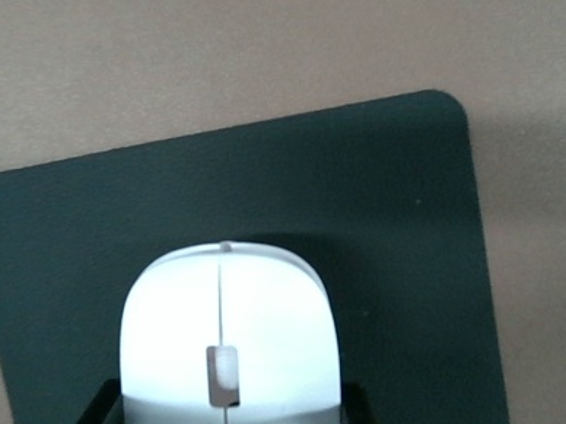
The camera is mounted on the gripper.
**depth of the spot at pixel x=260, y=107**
approximately 17.4 centimeters

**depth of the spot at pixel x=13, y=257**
approximately 18.1 centimeters

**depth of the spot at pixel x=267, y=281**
approximately 14.3 centimeters

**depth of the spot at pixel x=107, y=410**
approximately 13.9 centimeters

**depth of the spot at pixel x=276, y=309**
approximately 14.3 centimeters

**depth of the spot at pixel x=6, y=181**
approximately 17.9 centimeters

